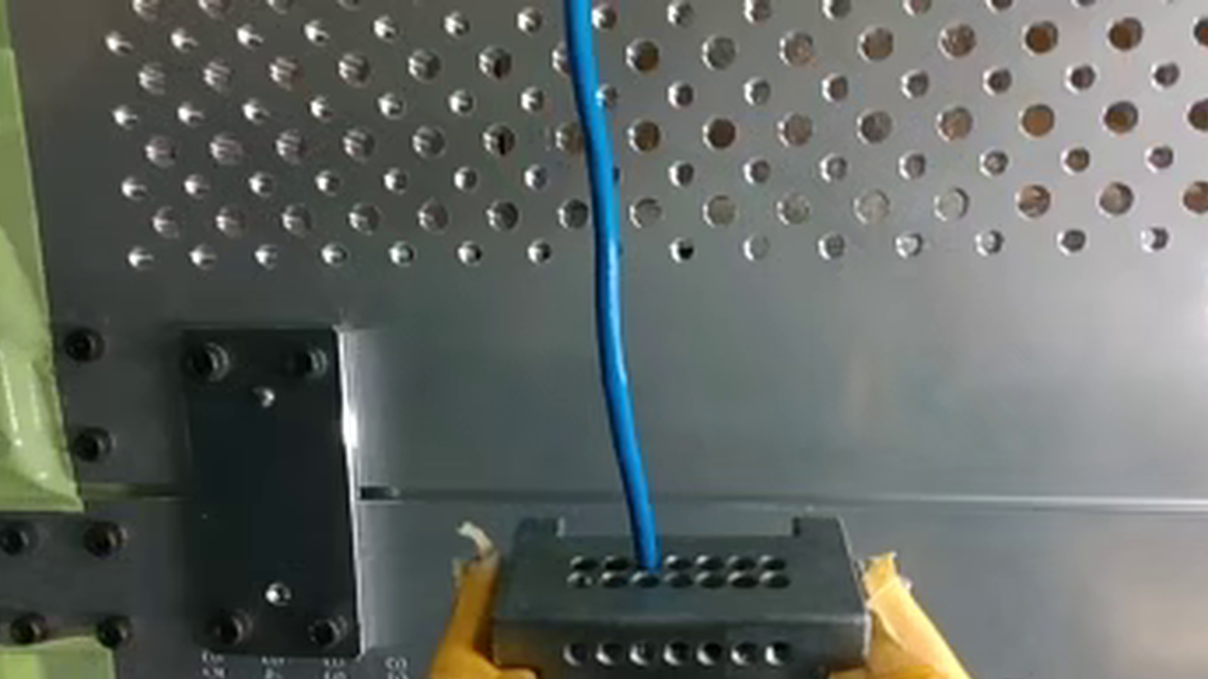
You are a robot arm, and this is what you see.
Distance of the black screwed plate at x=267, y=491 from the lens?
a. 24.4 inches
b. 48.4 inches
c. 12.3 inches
c
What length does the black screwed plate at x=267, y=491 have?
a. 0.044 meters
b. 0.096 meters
b
